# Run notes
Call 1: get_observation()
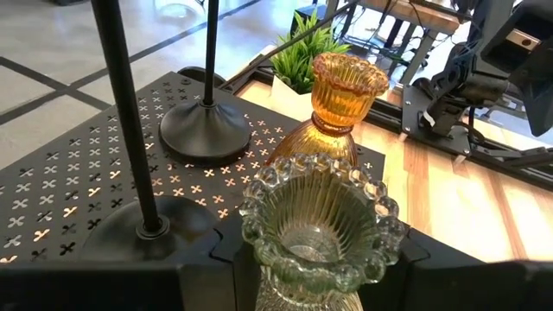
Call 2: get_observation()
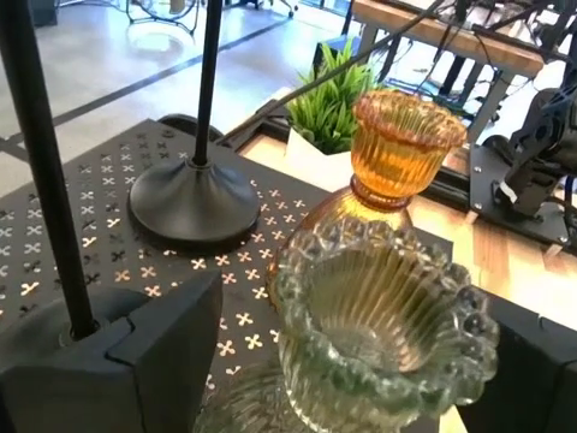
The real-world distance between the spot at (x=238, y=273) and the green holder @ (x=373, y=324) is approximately 11.0 cm.
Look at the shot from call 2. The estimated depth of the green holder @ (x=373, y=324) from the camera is 7.8 cm.
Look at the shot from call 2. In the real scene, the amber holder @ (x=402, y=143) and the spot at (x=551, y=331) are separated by 7.1 cm, point to point.
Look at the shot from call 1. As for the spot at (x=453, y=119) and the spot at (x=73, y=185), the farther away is the spot at (x=453, y=119).
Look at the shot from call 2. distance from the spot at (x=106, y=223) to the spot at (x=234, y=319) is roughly 8.1 cm
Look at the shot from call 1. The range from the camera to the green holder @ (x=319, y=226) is 8.7 cm.
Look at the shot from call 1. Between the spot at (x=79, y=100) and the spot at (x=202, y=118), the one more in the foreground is the spot at (x=202, y=118).
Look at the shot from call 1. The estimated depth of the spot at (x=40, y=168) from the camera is 16.6 cm.
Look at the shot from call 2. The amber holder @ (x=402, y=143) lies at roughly 12.3 cm from the camera.
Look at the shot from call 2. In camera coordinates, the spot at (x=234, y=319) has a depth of 16.2 cm.
